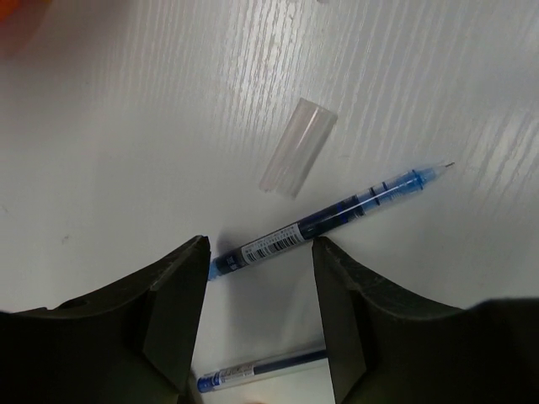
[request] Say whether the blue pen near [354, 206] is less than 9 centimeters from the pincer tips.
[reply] Yes.
